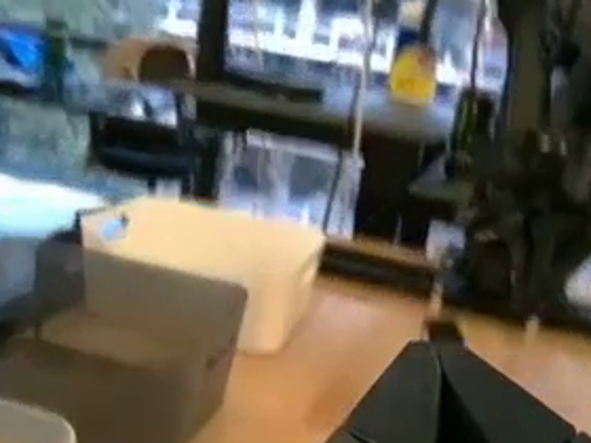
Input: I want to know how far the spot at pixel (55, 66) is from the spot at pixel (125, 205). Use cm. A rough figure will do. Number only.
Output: 188
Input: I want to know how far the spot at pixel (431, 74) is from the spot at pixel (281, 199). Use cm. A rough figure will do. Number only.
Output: 114
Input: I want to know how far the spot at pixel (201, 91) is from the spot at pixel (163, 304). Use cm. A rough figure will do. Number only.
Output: 68
